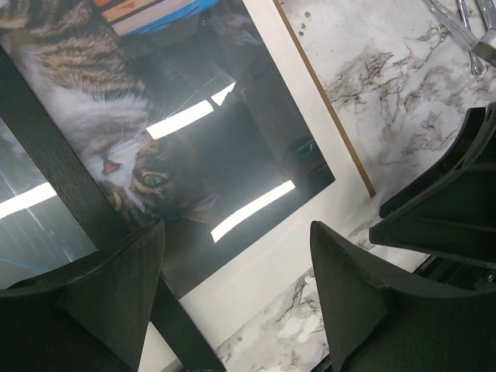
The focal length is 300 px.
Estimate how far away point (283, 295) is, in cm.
25.7
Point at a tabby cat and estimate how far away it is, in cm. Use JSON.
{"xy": [63, 46], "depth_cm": 19.3}
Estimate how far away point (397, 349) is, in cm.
6.4
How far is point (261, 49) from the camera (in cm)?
24.7
